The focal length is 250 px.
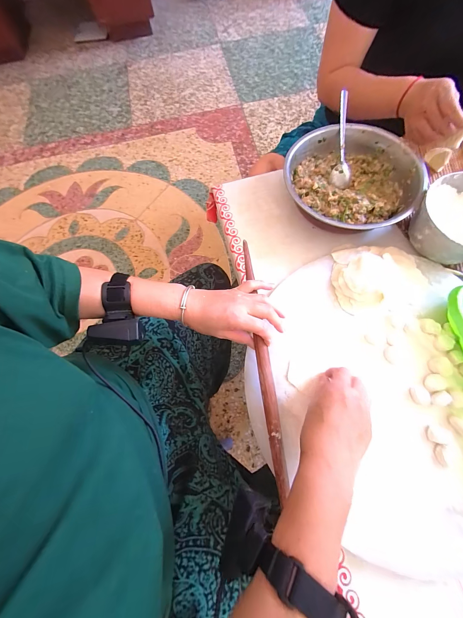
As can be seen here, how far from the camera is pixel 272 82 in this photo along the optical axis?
1.550 metres

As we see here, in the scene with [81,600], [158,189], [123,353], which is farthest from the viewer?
[158,189]

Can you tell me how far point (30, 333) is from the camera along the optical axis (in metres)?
0.282

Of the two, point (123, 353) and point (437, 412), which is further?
point (123, 353)

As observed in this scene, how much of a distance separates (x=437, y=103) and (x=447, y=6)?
1.140 feet

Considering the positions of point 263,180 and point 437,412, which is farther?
point 263,180

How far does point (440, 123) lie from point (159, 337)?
64.2 centimetres

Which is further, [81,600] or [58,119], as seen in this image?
[58,119]

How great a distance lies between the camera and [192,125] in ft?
4.752

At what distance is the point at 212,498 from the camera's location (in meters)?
0.413

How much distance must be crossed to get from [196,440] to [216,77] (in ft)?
6.980

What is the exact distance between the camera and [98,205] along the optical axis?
4.271 feet

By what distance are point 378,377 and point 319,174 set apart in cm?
40.5

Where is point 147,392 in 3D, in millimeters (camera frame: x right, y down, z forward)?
(-145, 143, 432)

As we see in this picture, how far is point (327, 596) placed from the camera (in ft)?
0.678

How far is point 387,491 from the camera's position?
33.7 centimetres

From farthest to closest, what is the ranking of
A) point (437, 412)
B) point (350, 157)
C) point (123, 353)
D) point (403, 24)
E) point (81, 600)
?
point (403, 24) > point (350, 157) > point (123, 353) > point (437, 412) > point (81, 600)

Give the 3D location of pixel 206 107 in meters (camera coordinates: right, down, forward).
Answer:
(-0.158, -1.286, 1.517)

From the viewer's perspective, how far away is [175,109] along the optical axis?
1.517 meters

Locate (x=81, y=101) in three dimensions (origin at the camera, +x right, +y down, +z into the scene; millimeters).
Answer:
(-973, -1358, 1552)

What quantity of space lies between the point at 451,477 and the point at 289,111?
1.834 meters

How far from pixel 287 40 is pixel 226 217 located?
220.9cm

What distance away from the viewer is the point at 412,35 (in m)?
0.579
